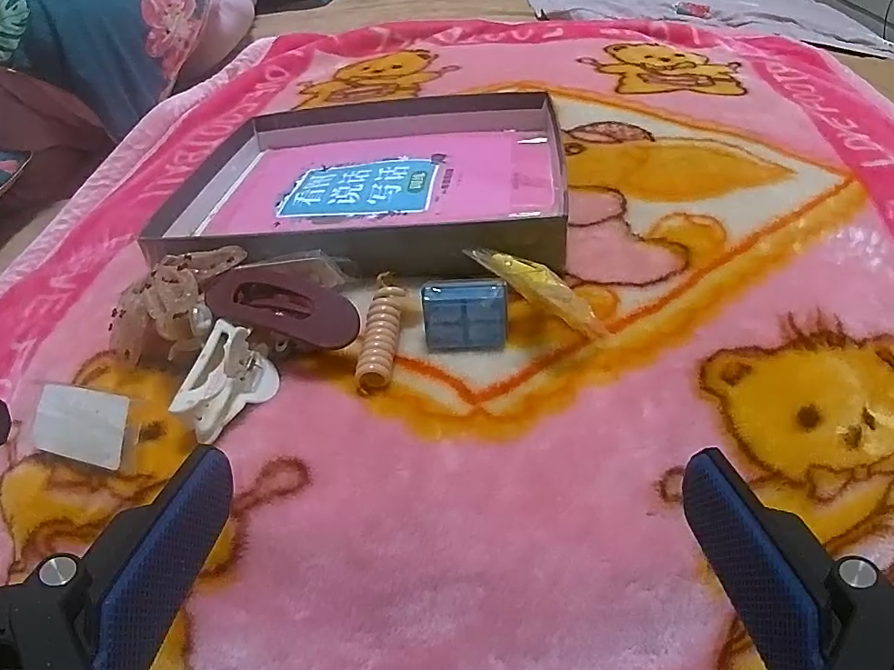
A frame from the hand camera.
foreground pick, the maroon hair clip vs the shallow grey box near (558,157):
maroon hair clip
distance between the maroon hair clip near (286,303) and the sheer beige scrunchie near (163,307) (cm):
7.1
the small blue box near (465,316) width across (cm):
4.4
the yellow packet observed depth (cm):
27.8
